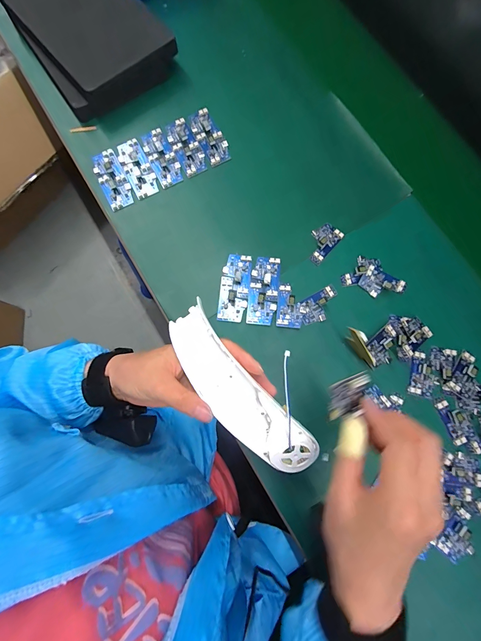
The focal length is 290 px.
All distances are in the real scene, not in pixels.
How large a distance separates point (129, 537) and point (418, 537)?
187 mm

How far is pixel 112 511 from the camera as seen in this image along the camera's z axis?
0.685 feet

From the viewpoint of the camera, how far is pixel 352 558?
0.203 metres

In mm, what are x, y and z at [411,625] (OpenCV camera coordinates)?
(193, 344, 332)

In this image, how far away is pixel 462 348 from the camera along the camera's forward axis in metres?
0.381

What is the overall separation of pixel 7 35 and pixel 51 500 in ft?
2.276

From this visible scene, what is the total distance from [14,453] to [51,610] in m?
0.094

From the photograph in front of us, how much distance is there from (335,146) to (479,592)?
59.4 cm

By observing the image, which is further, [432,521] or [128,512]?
[128,512]

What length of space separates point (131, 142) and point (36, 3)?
250 mm

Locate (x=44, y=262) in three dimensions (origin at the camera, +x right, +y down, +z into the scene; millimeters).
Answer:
(-813, -241, 1222)

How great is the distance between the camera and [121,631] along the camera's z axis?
0.184 m

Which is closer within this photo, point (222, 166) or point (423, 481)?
point (423, 481)

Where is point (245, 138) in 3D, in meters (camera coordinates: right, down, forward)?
(0.008, -0.274, 0.444)

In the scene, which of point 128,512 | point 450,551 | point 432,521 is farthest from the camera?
point 450,551

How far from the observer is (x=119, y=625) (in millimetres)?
185

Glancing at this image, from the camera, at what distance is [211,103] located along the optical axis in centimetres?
45.0

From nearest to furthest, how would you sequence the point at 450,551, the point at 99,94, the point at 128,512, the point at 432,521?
the point at 432,521, the point at 128,512, the point at 450,551, the point at 99,94

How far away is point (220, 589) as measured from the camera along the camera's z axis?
24.1 cm

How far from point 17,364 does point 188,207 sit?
0.287 m

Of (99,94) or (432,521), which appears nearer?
(432,521)

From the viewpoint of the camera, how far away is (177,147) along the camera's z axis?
429 millimetres

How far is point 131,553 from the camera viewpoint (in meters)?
0.218
